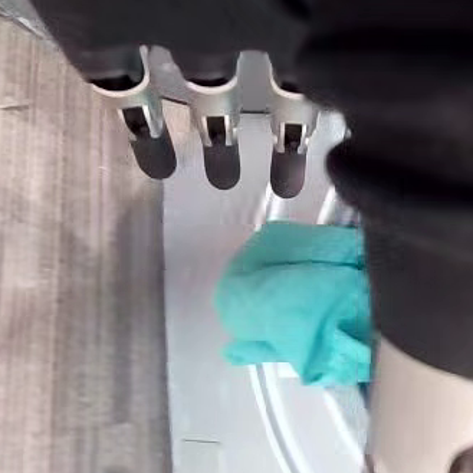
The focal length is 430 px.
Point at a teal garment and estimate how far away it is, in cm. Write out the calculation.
Position in the image: (292, 291)
Edge pixels: (293, 223), (293, 365)
Size in the image = 365 − 223 = 142 px
Real size ≈ 11.7 cm
Depth = focal length × real size ÷ size in the image = 430 × 11.7 ÷ 142 = 35.4 cm
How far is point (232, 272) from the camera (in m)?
0.400
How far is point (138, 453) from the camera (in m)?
0.482
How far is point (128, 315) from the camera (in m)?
0.518
